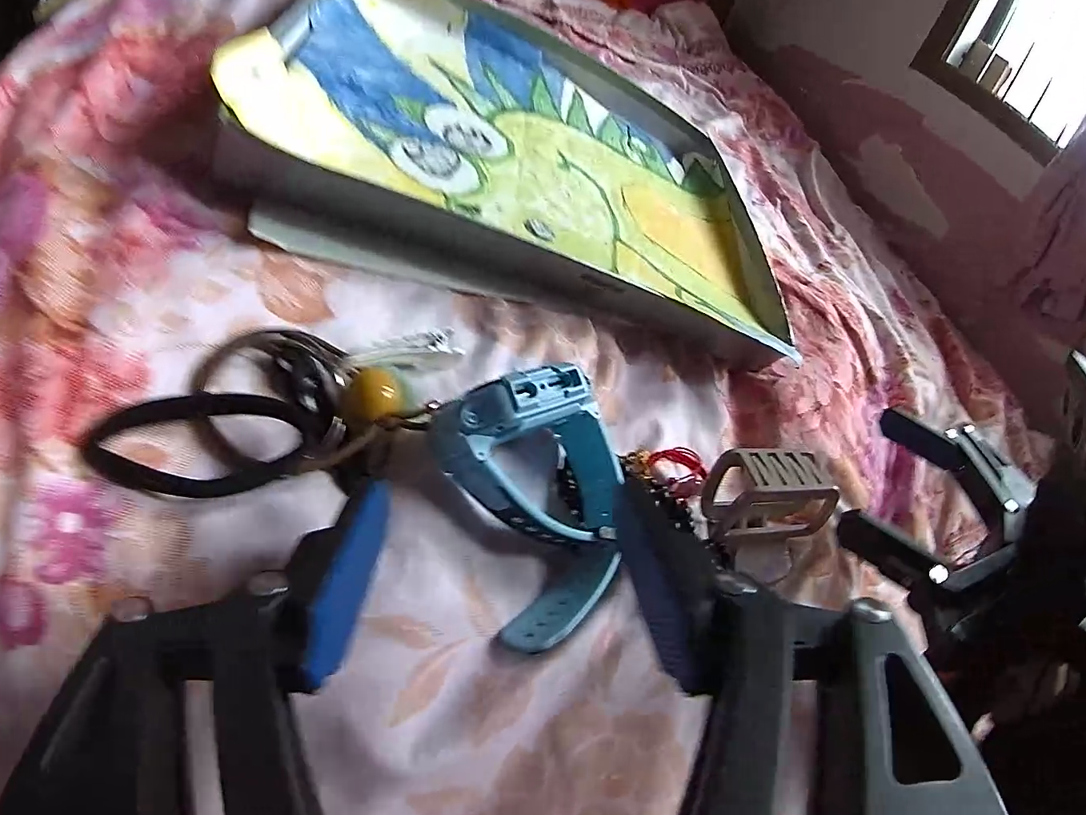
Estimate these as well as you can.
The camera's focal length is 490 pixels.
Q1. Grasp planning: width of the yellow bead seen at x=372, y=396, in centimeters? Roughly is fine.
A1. The yellow bead seen at x=372, y=396: about 2 centimeters.

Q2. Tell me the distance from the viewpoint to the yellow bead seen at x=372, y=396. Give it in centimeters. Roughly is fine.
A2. The depth is 15 centimeters.

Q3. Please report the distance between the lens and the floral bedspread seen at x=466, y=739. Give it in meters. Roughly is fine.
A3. Maybe 0.10 meters.

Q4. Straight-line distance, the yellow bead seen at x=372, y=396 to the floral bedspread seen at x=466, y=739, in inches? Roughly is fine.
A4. My estimate is 4 inches.

